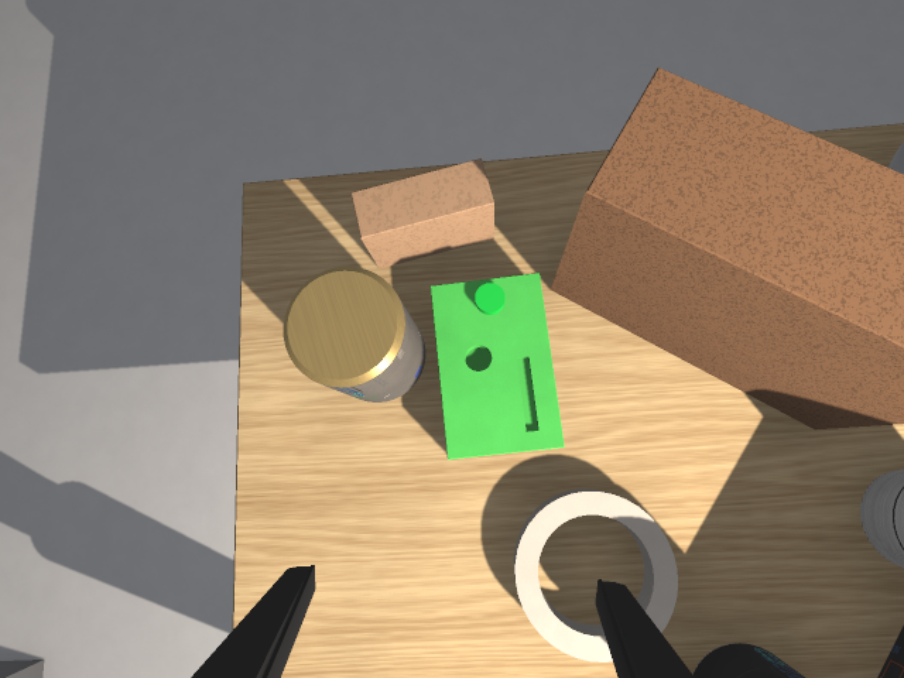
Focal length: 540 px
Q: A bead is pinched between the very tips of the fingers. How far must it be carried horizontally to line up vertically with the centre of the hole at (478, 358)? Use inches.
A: 4 inches
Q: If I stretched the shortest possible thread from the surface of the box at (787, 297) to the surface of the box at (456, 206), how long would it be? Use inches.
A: 2 inches
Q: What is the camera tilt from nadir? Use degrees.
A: 12 degrees
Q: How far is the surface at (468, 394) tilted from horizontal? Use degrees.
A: 0 degrees
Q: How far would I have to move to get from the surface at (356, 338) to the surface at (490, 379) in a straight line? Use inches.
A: 4 inches
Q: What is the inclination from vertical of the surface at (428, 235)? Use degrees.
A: 0 degrees
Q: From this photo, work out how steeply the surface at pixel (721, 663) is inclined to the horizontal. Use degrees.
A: 90 degrees
